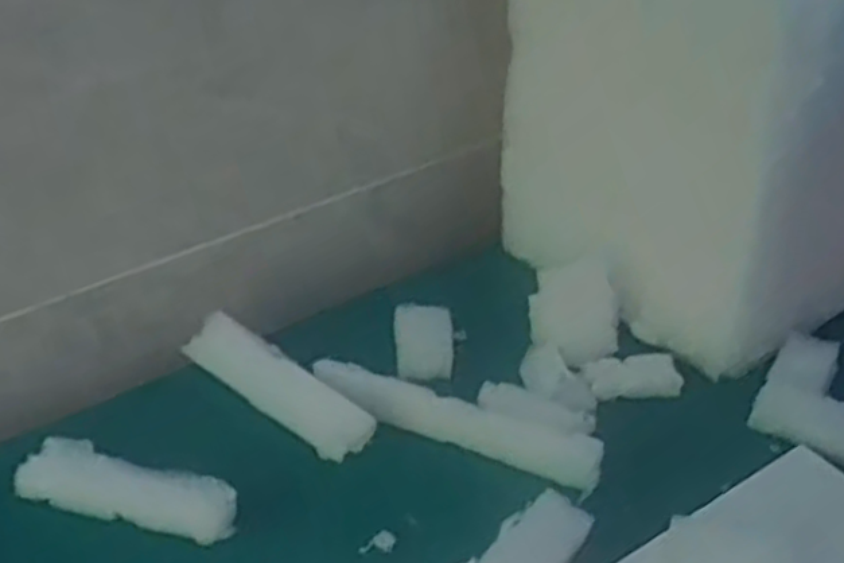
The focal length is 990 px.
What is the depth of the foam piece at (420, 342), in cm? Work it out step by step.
Opposite edges: (422, 305), (422, 382)
Physical size ≈ 4.8 cm
Apparent size = 382 - 305 = 77 px
Depth = focal length · physical size / apparent size = 990 · 4.8 / 77 = 61.7 cm
